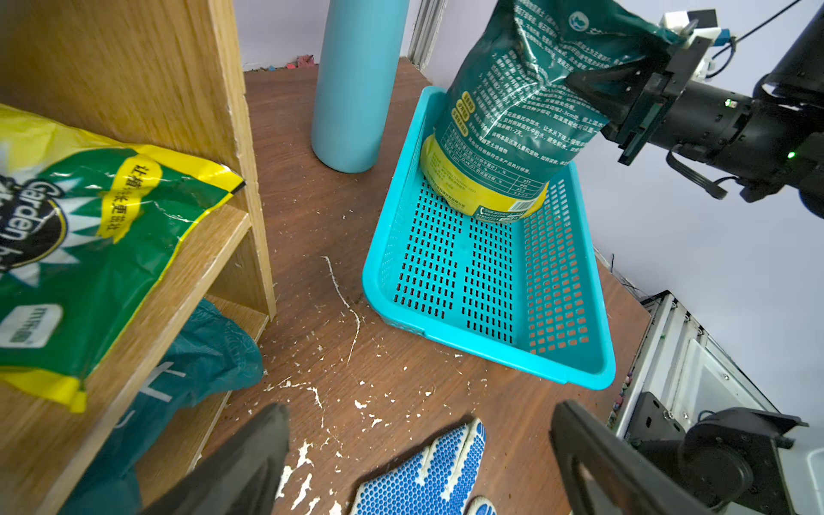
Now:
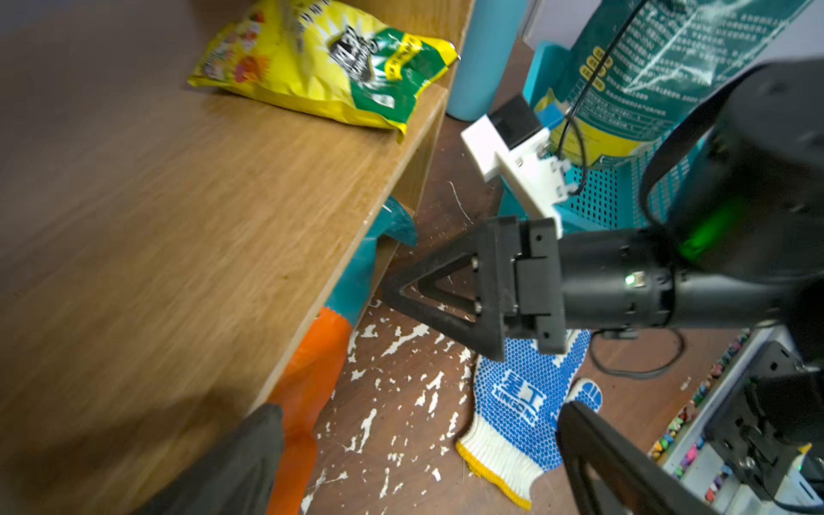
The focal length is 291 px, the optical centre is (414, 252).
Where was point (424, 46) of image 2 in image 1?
[168, 177]
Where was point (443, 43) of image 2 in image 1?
[211, 167]
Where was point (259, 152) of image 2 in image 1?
out of view
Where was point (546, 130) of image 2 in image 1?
moved
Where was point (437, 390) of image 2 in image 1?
out of view
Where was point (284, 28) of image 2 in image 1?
out of view
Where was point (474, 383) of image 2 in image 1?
out of view
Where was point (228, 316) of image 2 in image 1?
out of view
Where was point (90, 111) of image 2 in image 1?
out of view
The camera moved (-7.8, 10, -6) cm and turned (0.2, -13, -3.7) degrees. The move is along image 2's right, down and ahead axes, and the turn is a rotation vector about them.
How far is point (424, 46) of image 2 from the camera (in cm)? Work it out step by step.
Same point in image 1: (168, 177)
Lens distortion: small, but non-square pixels can throw off triangulation
Estimated depth: about 20.5 cm
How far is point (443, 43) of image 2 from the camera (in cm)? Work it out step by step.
Same point in image 1: (211, 167)
Lens distortion: small, but non-square pixels can throw off triangulation
Estimated depth: about 20.8 cm
